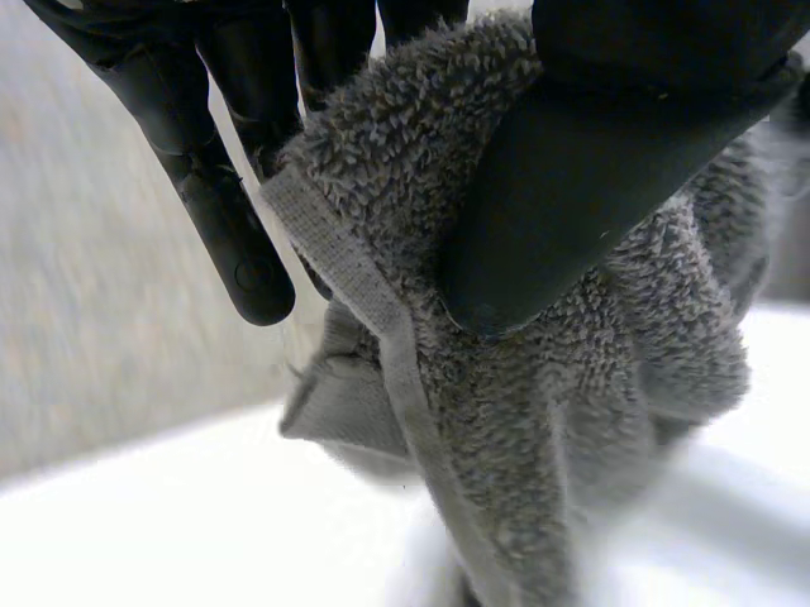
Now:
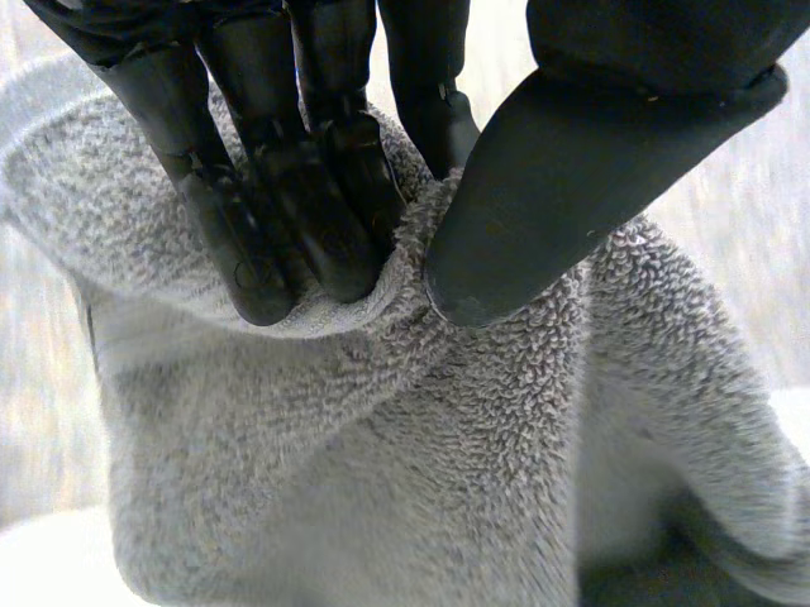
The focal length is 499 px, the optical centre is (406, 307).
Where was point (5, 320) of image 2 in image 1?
out of view
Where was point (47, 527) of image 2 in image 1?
out of view
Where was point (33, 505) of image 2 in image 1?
out of view
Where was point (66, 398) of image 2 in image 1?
out of view
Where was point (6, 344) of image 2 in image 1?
out of view
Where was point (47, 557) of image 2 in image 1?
out of view
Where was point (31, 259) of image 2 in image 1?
out of view
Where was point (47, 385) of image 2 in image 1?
out of view
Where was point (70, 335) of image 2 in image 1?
out of view
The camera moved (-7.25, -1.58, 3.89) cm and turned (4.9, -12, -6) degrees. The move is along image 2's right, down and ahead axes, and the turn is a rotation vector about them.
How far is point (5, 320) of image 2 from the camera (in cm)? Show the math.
In image 1: out of view, so can't triangulate
Estimated depth ≈ 57.3 cm
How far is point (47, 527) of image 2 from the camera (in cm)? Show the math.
In image 1: out of view, so can't triangulate
Estimated depth ≈ 56.3 cm
